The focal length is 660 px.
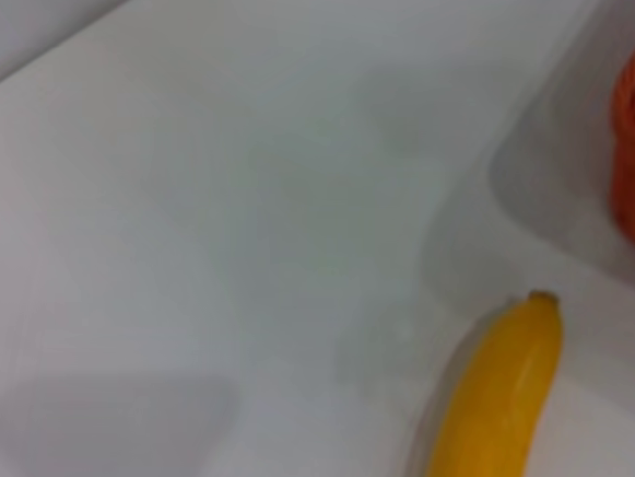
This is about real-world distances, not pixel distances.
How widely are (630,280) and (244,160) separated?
0.738ft

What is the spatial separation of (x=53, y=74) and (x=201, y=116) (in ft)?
0.379

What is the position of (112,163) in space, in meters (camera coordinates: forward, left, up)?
(0.412, 0.126, 0.046)

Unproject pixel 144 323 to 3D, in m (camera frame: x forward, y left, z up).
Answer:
(0.355, 0.092, -0.045)

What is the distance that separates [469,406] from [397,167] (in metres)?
0.153

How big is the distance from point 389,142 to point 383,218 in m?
0.052

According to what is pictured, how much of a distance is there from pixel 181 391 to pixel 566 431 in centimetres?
19.0

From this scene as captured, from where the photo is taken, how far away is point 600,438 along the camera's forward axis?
318 millimetres

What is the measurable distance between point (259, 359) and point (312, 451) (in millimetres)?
54

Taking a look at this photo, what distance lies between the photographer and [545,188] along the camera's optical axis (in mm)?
387

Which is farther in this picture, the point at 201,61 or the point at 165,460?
the point at 201,61

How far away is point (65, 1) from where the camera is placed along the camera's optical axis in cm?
49.1

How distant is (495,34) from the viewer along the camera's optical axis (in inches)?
17.89

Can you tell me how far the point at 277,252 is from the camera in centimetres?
37.0

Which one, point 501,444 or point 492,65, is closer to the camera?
point 501,444

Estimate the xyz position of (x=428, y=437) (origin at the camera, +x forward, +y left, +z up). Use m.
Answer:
(0.324, -0.054, -0.096)

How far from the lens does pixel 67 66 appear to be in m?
0.455

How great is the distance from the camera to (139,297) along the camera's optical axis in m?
0.361

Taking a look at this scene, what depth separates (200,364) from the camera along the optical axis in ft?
1.137

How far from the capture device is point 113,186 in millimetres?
404

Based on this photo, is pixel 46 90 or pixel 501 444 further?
pixel 46 90
